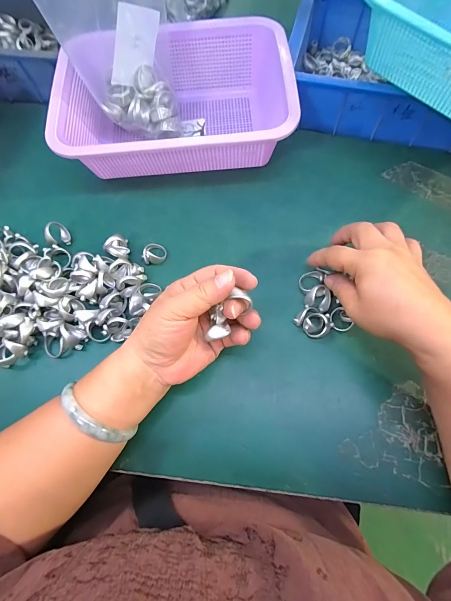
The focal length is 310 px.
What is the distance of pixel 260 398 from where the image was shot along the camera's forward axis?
29.0cm

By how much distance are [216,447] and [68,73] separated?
1.439 feet

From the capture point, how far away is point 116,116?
0.37 meters

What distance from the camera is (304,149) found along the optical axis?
393 millimetres

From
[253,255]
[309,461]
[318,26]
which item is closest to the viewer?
[309,461]

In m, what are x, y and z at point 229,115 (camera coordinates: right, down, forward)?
(0.005, -0.251, 0.419)

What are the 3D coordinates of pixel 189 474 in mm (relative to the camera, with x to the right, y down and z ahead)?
(-32, 154, 272)

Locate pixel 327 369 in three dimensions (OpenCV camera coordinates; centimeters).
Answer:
(9.9, 6.7, 29.8)

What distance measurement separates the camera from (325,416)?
284 mm

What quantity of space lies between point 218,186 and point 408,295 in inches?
10.00

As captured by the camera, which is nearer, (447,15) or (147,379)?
(147,379)

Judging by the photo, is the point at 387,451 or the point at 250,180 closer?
the point at 387,451

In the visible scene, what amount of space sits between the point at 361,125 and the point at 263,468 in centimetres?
40.0

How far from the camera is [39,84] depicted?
1.345 feet

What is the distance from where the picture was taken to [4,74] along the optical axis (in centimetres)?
41.1

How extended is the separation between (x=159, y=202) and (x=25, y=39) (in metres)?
0.35

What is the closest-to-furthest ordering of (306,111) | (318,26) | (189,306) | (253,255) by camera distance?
(189,306) → (253,255) → (306,111) → (318,26)

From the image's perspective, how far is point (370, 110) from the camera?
358 millimetres

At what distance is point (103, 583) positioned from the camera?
0.17 meters

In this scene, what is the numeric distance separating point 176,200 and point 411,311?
288mm

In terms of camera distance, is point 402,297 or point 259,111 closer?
point 402,297

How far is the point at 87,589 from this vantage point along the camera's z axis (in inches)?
6.39

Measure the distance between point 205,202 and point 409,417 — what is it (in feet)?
1.03
